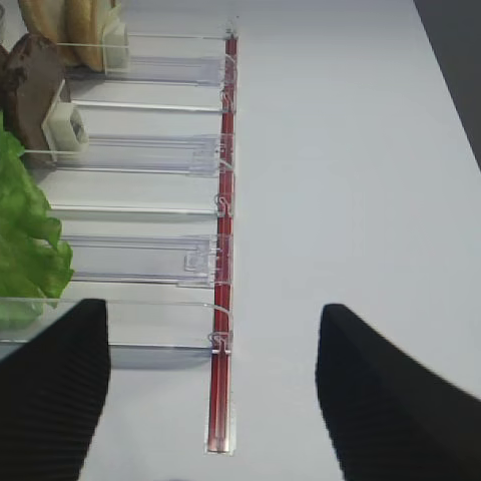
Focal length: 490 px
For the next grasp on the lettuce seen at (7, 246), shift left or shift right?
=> left
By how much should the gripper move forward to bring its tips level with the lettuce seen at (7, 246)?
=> 148 millimetres
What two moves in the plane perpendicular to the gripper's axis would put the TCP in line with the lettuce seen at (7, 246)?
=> 118 millimetres to the left, 44 millimetres down
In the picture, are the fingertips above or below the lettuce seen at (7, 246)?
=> below
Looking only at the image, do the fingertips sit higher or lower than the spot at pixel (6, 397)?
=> higher
